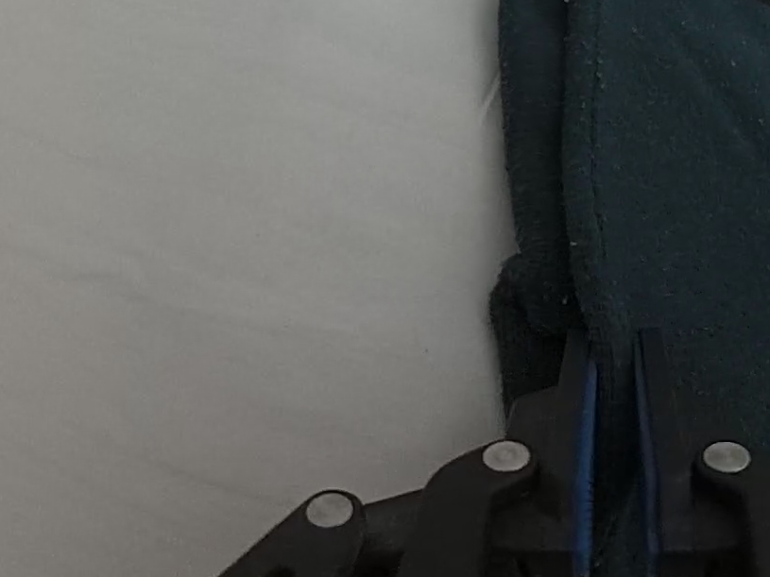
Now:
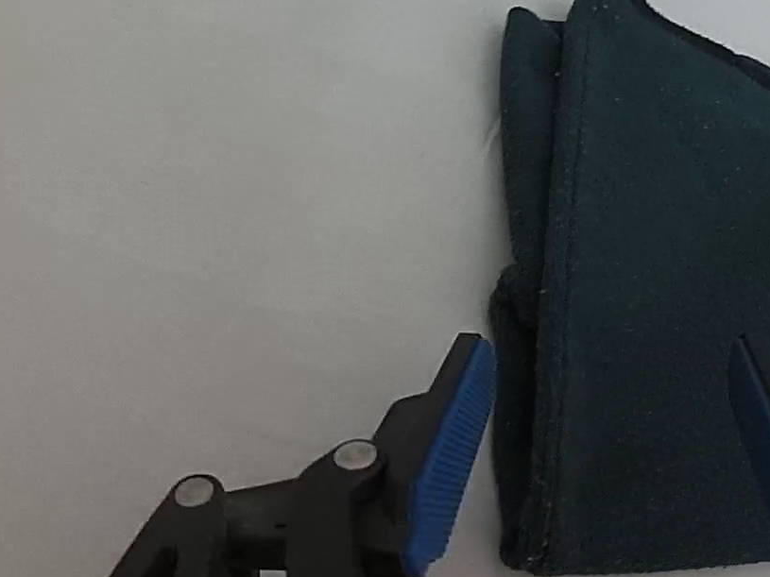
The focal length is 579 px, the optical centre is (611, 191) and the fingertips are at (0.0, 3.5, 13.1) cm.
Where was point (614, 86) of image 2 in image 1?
[631, 17]
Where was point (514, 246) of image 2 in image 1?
[519, 230]
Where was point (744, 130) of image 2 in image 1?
out of view
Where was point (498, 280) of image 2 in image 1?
[500, 275]
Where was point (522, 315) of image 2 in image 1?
[533, 318]
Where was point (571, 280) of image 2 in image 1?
[603, 232]
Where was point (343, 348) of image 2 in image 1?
[314, 360]
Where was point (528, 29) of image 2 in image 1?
out of view
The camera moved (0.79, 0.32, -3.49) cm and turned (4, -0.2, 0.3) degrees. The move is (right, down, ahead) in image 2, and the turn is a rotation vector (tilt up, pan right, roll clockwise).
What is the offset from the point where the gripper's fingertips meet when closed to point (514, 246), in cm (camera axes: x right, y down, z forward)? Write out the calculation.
Match in image 1: (519, 230)
Lens distortion: small
With the camera's turn undone = (519, 230) rotated by (-4, 0.2, -0.3) degrees = (521, 271)
Disparity in y = 271 − 246 = 25 px
Pixels from centre = 271 − 191 = 80 px
Depth = (focal length × move down − pixels from centre × move ahead) ÷ disparity = (579 × 0.32 − 80 × (-3.49)) ÷ 25 = (185.28 − (-279.2)) ÷ 25 = 464.48 ÷ 25 = 18.6 cm
Right of the camera = (x − centre x) × depth ÷ focal length = (514 − 611) × 18.6 ÷ 579 = -3.1 cm
Down from the camera = (y − centre y) × depth ÷ focal length = (246 − 191) × 18.6 ÷ 579 = 1.8 cm
From the fingertips = (right, down, depth) − fingertips = (-3.1, 1.8, 18.6) − (0.0, 3.5, 13.1) = (-3.1, -1.7, 5.5) cm
Would the fingertips close on that exact spot? no
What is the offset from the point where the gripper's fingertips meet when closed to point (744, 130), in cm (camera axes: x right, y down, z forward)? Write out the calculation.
Match in image 1: out of view, so can't triangulate
Depth ≈ 26.8 cm
Right of the camera ≈ 6.3 cm
Down from the camera ≈ -2.9 cm
From the fingertips = (right, down, depth) − fingertips = (6.3, -2.9, 26.8) − (0.0, 3.5, 13.1) = (6.3, -6.4, 13.7) cm
Would the fingertips close on that exact spot? no
